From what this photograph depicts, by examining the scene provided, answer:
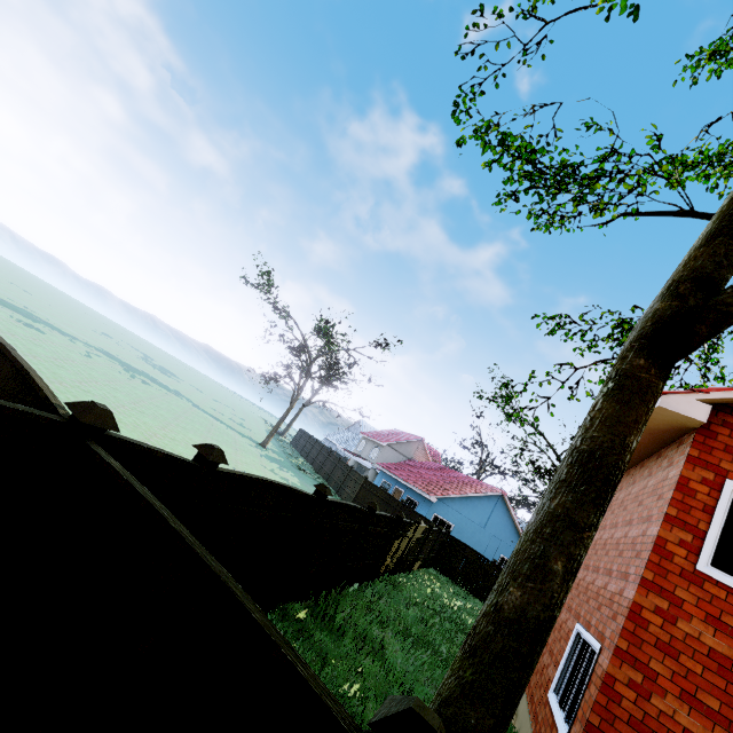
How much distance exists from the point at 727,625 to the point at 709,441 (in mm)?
2471

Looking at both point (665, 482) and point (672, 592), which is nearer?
point (672, 592)

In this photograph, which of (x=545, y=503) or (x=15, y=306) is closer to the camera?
(x=545, y=503)

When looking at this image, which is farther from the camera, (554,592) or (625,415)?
(625,415)

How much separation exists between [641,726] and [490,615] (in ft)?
10.2

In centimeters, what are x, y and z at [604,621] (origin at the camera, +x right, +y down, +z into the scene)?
(381, 408, 587)

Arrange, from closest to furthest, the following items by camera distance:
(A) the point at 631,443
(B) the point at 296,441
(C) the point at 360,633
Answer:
(A) the point at 631,443 → (C) the point at 360,633 → (B) the point at 296,441

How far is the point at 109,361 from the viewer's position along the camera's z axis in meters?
24.3

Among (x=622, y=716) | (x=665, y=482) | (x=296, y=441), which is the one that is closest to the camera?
(x=622, y=716)

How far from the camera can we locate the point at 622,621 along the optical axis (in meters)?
5.18

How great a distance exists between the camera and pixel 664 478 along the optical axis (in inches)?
244

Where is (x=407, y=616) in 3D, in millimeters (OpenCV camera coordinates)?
(1156, 7116, 10422)

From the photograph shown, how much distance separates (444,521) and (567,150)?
24.6 meters

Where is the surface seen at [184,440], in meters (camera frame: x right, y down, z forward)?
(-7.93, 3.23, 16.02)

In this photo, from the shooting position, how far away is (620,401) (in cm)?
397

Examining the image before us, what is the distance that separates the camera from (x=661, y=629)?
16.3 feet

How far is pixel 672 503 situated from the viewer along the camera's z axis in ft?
18.1

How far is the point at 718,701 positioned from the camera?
4.55 metres

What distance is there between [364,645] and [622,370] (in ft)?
24.7

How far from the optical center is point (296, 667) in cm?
169

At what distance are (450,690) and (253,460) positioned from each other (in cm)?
1915

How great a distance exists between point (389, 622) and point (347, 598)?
51.4 inches

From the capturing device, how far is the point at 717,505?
5312mm
